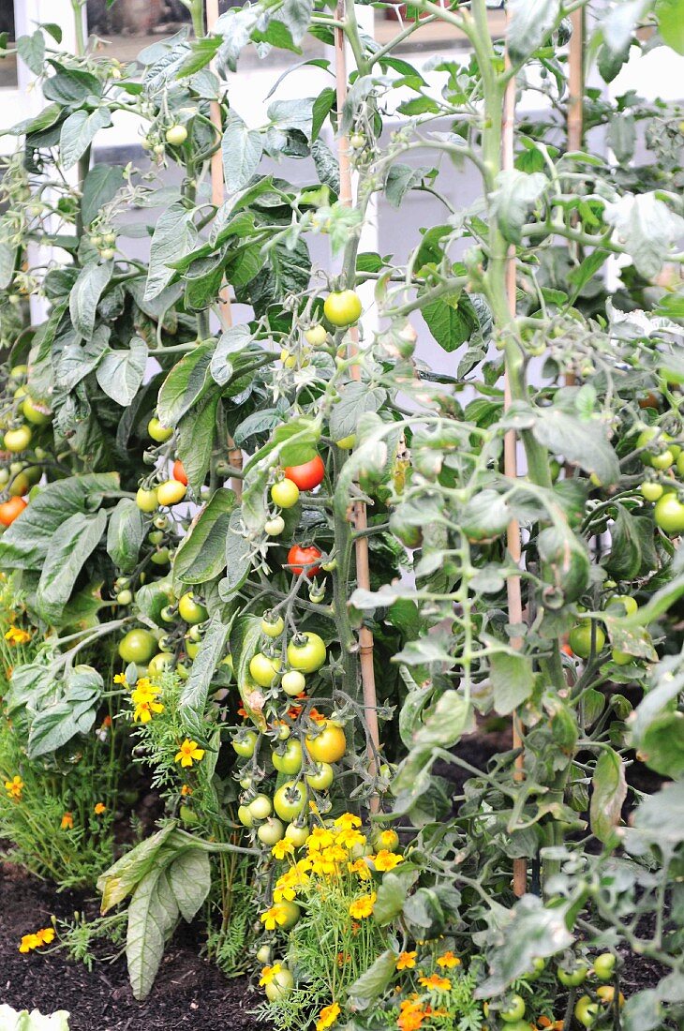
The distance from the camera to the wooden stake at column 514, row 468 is 6 ft.
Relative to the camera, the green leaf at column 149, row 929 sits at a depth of 7 ft.
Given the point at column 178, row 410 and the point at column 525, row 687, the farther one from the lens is the point at column 178, row 410.
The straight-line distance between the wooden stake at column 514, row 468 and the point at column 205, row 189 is 2 ft.
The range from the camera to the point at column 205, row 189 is 7 ft.
